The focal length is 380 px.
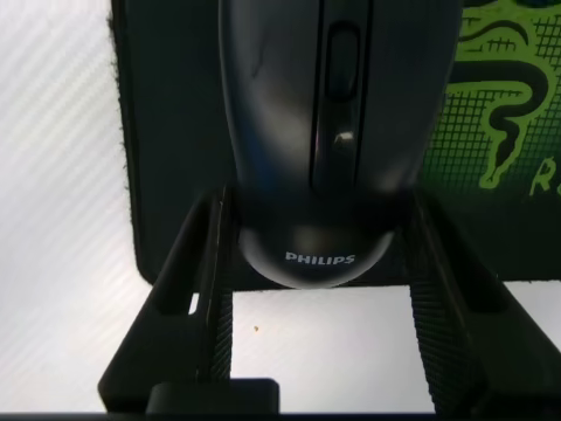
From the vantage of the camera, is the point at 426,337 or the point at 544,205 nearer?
the point at 426,337

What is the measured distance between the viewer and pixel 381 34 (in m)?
0.084

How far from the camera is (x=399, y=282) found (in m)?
0.193

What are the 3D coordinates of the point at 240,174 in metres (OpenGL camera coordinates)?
(-0.011, 0.010, -0.108)

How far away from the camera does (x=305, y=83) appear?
3.39 inches

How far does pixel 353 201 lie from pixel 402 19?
4.5 cm

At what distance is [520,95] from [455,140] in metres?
0.032

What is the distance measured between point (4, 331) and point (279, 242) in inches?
5.98

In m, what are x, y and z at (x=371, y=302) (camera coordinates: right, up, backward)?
(0.048, -0.048, -0.197)

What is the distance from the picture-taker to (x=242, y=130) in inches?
3.83

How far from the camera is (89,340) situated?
18.4 cm

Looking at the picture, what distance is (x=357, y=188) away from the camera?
0.326 feet

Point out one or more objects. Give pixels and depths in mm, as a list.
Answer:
- glossy black mouse (326, 117): 89 mm

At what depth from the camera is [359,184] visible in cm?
9.9

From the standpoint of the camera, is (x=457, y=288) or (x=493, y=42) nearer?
(x=457, y=288)

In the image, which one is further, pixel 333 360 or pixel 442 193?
pixel 333 360

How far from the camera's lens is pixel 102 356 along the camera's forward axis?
0.617ft

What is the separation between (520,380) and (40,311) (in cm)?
18.8
